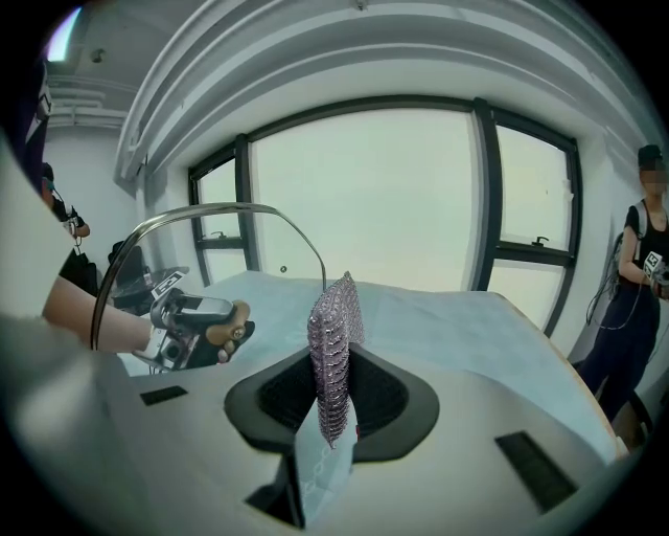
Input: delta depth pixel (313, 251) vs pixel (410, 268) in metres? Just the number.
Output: 0.189
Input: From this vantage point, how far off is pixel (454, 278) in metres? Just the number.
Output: 0.864
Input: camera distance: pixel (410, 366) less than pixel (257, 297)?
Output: Yes.
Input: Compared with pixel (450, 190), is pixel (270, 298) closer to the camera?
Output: Yes.
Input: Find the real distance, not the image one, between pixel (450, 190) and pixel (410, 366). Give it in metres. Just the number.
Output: 1.055
